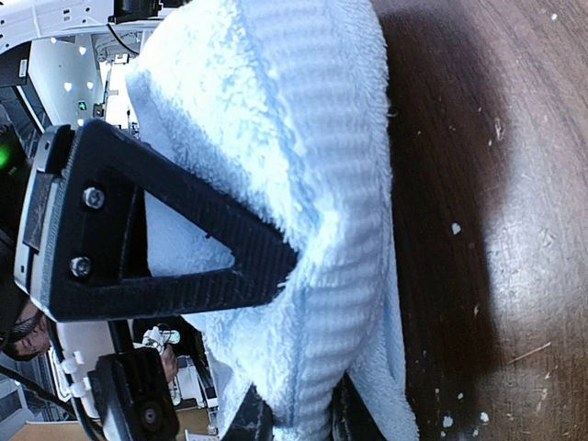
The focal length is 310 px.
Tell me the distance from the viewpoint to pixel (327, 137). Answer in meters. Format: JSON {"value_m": 0.07}
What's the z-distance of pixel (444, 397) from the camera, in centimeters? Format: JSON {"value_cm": 8}
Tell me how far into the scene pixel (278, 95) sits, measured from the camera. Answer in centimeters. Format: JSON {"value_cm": 6}
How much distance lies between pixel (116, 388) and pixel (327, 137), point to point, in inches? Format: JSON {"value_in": 5}
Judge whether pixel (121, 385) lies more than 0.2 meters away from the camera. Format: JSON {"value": false}
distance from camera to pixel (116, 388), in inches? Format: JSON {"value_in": 4}
